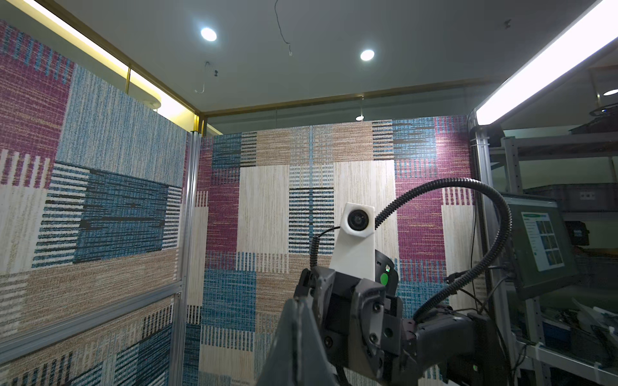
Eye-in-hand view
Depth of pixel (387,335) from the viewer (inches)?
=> 7.1 in.
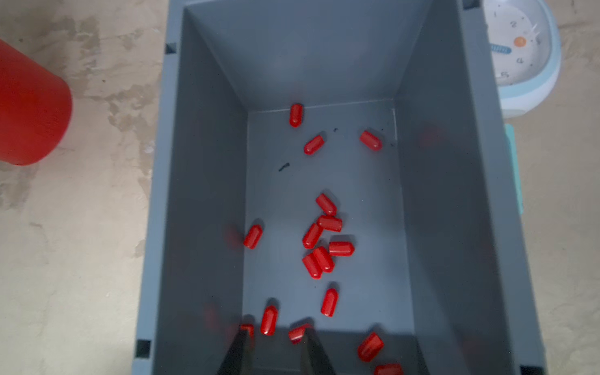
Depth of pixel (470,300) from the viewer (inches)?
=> 4.9 in.
